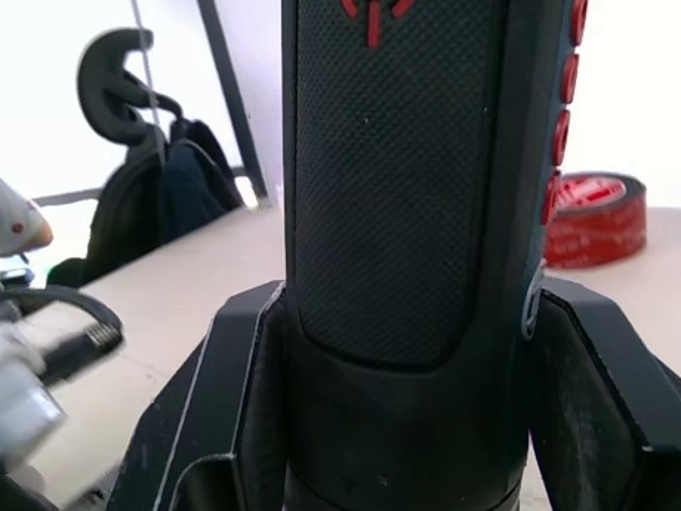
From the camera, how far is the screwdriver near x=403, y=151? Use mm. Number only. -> 65
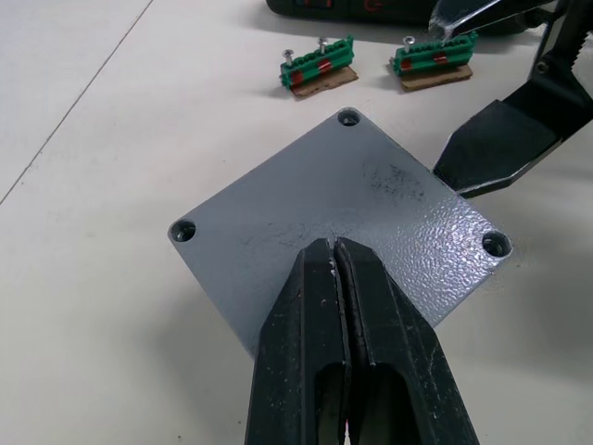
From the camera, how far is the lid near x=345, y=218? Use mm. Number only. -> 114
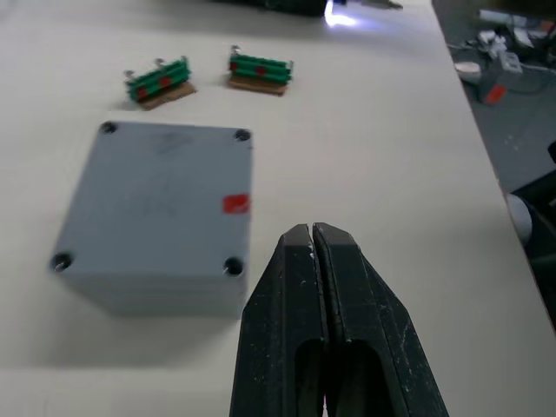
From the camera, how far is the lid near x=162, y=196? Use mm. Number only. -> 139
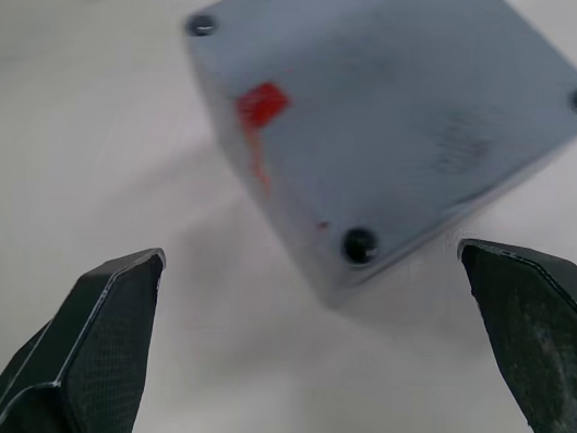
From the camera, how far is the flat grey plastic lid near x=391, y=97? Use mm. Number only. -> 105
